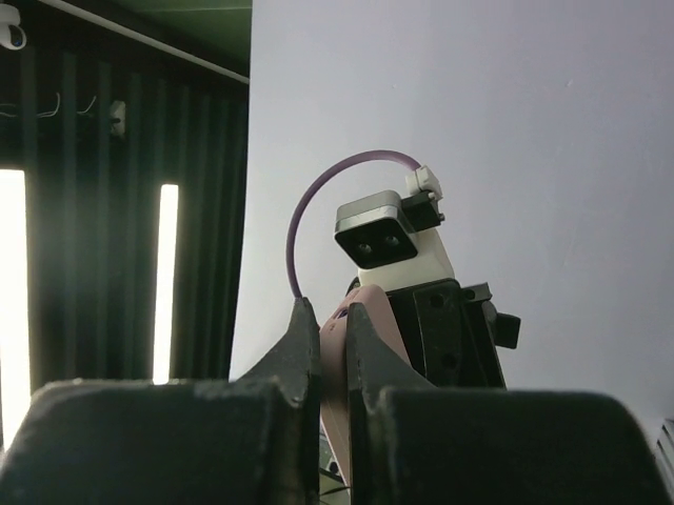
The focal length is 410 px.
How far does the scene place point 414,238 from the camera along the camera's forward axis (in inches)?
9.71

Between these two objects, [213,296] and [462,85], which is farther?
[213,296]

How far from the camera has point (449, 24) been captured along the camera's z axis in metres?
0.733

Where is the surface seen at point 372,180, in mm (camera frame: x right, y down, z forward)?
(64, -157, 845)

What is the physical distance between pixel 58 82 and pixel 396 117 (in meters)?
1.470

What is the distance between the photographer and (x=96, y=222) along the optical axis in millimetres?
1782

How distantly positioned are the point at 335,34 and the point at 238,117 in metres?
1.845

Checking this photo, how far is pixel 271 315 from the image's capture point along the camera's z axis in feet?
3.355

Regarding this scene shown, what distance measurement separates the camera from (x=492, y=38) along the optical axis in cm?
70.8

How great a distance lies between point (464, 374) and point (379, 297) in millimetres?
71

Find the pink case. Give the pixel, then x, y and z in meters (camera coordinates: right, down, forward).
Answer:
(383,318), at (0.020, 0.029, 0.192)

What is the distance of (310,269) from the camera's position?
95.9 centimetres

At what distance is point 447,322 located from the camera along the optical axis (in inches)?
8.60

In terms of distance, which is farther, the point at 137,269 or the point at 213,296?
the point at 213,296

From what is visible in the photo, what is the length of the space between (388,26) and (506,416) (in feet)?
2.866

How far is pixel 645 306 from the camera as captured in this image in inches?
26.73

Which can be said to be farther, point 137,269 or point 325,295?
point 137,269

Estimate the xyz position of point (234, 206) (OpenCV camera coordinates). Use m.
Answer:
(-0.676, -0.318, 2.609)
